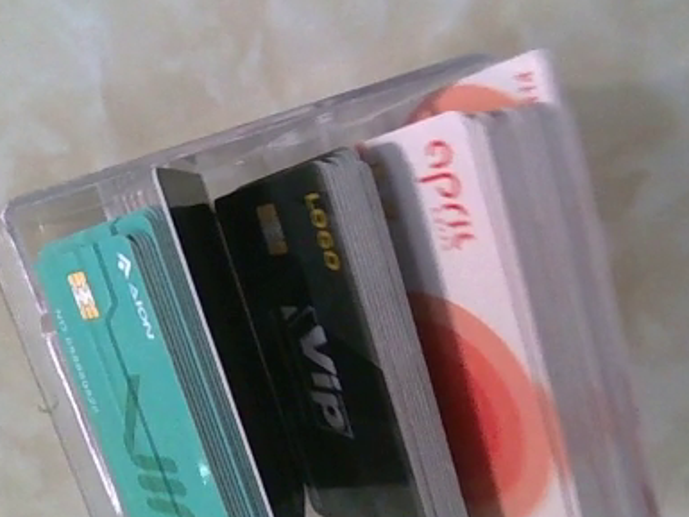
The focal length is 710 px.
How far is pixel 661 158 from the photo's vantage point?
21.7 centimetres

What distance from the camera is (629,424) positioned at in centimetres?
12.9

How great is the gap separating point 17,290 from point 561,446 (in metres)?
0.139

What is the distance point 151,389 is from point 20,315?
0.186 feet

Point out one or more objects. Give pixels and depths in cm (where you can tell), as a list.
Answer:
- credit cards (331, 365): 14.6 cm
- clear case (45, 292)

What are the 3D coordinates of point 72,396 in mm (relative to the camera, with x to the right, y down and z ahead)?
(-73, 37, 184)

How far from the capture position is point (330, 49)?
0.196m

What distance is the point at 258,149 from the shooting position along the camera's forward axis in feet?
0.623

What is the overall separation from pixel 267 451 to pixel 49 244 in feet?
0.237

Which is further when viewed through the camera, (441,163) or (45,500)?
(45,500)

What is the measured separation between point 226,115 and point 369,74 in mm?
41

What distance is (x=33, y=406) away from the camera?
183 mm

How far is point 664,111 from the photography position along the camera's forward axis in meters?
0.217

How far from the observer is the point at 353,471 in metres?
0.153

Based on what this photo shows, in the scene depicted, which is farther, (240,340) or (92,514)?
(92,514)

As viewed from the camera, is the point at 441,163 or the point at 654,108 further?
the point at 654,108

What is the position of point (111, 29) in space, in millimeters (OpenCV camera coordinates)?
(-60, -59, 184)

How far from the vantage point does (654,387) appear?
0.723 ft
